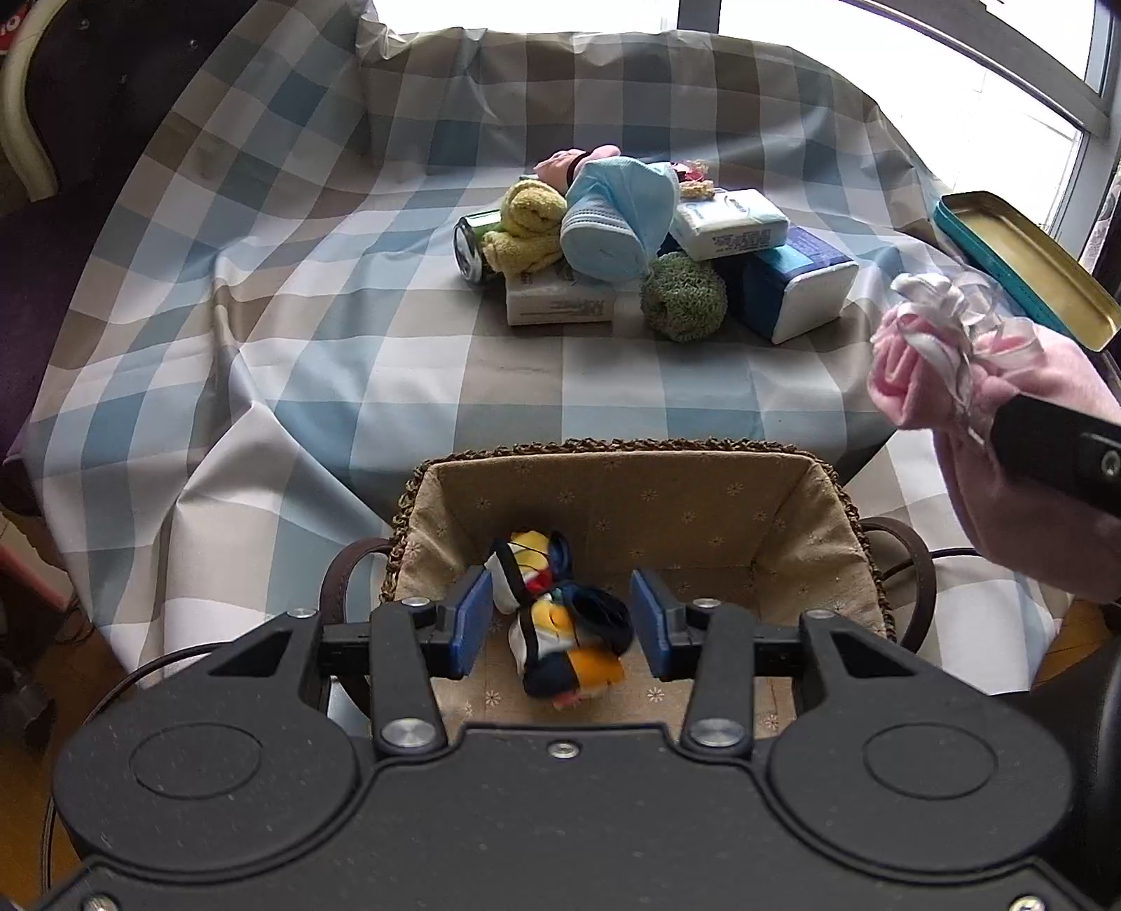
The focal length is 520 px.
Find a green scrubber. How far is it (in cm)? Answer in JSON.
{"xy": [684, 295], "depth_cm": 31.9}
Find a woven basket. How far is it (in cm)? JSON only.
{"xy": [852, 512], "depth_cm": 25.1}
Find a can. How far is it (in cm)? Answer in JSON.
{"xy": [473, 246], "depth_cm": 36.2}
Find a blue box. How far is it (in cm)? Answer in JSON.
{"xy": [799, 288], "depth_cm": 31.8}
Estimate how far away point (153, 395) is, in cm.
30.7
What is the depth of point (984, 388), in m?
0.091
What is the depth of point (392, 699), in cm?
6.7
